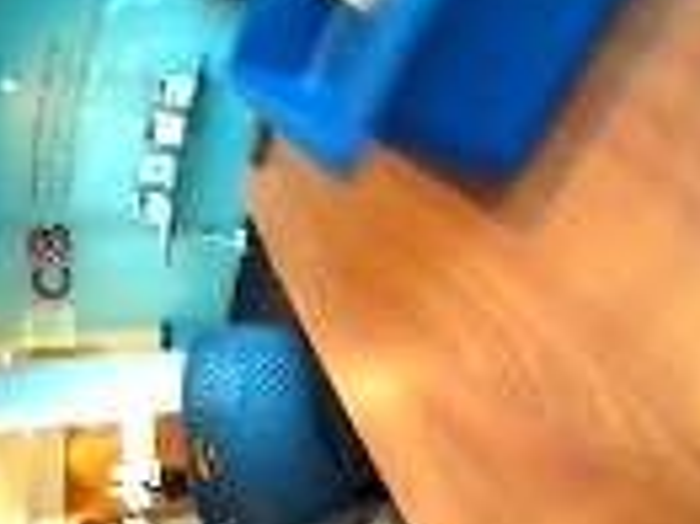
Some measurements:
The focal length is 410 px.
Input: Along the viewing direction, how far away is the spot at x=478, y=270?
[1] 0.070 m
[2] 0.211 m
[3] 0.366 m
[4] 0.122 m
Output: 2
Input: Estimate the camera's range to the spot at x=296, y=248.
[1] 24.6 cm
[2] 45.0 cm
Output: 2
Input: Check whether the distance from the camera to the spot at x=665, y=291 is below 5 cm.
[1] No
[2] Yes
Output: 1
